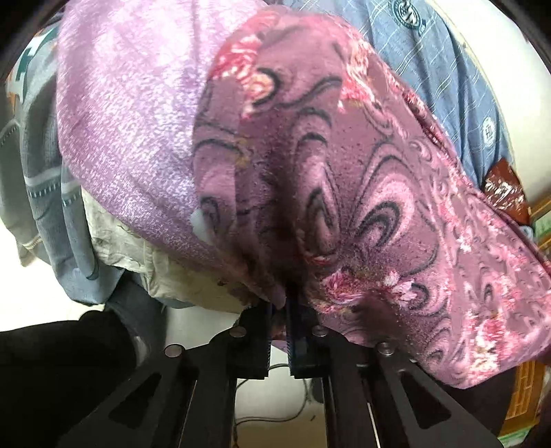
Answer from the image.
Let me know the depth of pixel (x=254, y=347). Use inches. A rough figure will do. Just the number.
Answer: 3
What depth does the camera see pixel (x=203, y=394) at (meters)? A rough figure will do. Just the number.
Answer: 0.05
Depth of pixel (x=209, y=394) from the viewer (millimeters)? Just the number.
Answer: 46
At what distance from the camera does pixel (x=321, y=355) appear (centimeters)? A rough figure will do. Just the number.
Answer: 7
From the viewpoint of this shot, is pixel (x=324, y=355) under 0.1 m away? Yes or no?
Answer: Yes
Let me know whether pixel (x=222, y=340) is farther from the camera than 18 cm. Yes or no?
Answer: No
